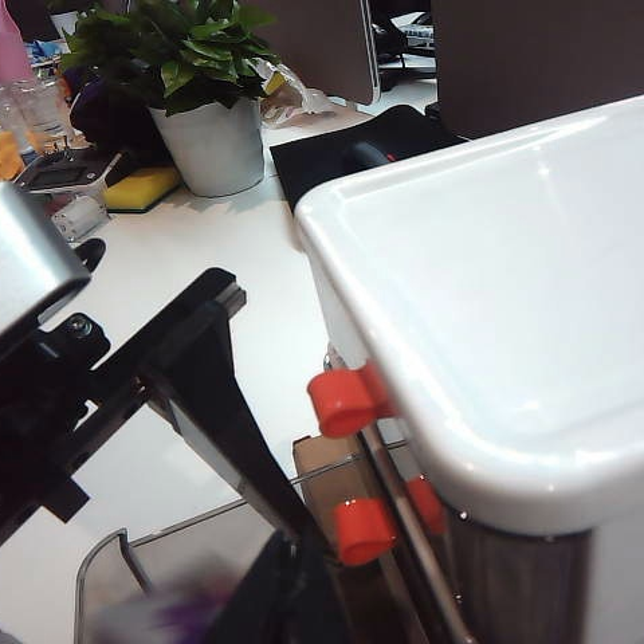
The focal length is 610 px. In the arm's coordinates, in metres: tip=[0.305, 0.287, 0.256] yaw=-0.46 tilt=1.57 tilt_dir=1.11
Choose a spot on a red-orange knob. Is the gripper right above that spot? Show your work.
Red-orange knob: at (364, 523)
Spot straight below the gripper: (295, 557)
Offset right in the image: about 0.004 m
Offset up in the image: about 0.059 m
Image right, in the arm's axes = (cos(yaw), sin(yaw)) = (cos(-0.46), sin(-0.46)) = (0.896, -0.444)
Image up, in the arm's axes = (-sin(yaw), cos(yaw)) = (0.444, 0.896)
Move = offset right * image right + offset up * image up = 0.004 * (0.896, -0.444) + 0.059 * (0.444, 0.896) = (0.030, 0.051) m
Goal = tip + move = (0.305, 0.287) + (0.030, 0.051) = (0.335, 0.338) m
Length of the move = sqrt(0.030^2 + 0.051^2) = 0.059 m
Lined up (within 0.02 m)? 0.059 >= 0.02, so no
